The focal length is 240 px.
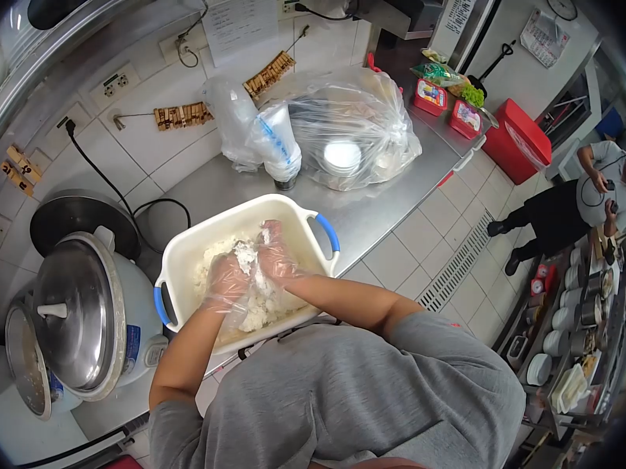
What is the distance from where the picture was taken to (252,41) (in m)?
0.48

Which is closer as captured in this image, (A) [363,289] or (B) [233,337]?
(A) [363,289]

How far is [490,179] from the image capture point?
1.86 meters

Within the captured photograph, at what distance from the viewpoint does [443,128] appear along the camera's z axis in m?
1.00

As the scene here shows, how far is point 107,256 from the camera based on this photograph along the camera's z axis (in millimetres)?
407

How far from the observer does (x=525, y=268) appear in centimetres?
146.5

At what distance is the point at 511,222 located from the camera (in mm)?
1516

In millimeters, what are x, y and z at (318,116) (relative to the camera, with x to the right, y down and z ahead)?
(16, -318, 594)

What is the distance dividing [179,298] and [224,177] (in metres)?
0.47

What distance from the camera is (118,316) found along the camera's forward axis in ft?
1.19

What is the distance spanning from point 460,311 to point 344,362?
5.408ft

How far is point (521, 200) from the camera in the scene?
1.54m

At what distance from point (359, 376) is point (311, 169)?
2.046ft

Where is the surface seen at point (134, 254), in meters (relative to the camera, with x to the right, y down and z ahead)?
(-0.602, 0.067, 0.648)

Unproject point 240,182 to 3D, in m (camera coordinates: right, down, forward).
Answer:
(-0.267, -0.191, 0.844)

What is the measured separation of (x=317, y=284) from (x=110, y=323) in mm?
460

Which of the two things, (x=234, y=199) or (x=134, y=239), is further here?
(x=234, y=199)

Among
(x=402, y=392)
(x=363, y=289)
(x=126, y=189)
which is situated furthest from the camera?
(x=126, y=189)

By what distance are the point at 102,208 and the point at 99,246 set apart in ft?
1.17

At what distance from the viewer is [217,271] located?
1.433ft

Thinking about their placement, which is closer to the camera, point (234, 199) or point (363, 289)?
point (363, 289)

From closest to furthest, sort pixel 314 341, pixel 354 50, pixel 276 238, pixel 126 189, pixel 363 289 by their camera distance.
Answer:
pixel 314 341, pixel 363 289, pixel 276 238, pixel 126 189, pixel 354 50

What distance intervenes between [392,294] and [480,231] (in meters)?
1.79
